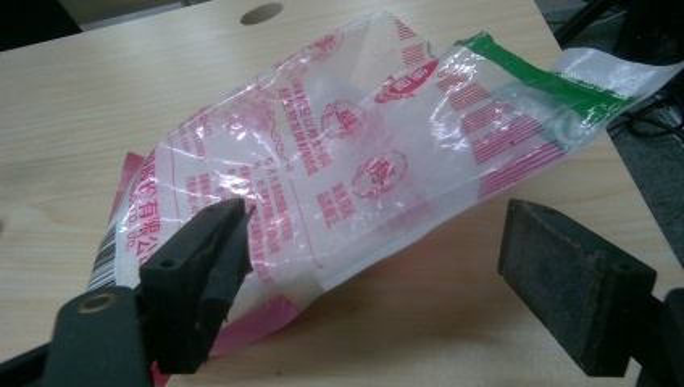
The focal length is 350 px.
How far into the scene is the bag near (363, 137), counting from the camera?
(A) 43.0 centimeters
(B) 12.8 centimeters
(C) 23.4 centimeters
B
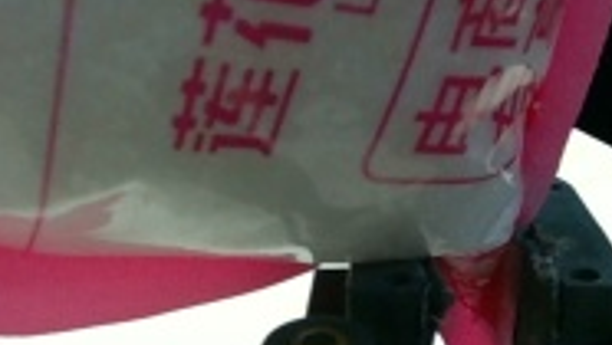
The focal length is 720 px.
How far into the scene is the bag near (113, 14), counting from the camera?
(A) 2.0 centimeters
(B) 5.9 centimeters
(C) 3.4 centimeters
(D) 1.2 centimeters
B
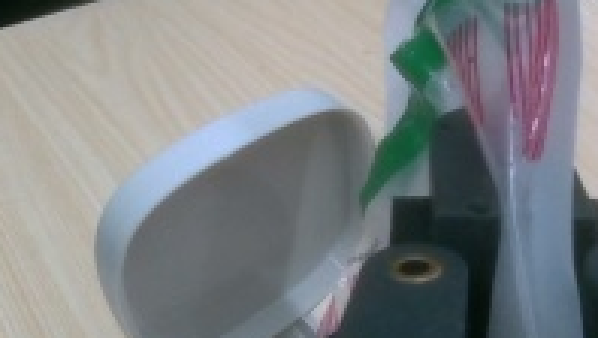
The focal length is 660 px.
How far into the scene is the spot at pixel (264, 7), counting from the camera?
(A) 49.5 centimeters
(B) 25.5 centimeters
A
